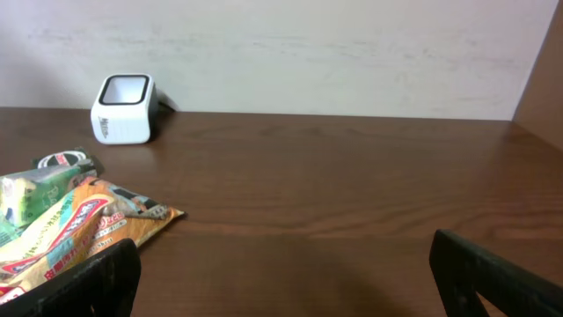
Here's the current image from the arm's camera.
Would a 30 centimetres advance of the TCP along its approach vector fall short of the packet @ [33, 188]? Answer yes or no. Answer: no
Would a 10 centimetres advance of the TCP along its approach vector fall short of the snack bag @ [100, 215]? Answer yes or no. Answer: yes
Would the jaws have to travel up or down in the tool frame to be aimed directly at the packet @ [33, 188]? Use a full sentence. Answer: In the gripper's frame, the vertical direction toward the packet @ [33, 188] is down.
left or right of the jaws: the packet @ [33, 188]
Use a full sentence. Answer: For alignment with the packet @ [33, 188], the direction of travel is left.
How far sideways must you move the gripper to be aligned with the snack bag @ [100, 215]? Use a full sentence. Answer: To line the gripper up with the snack bag @ [100, 215], it needs to move 0.177 metres left.
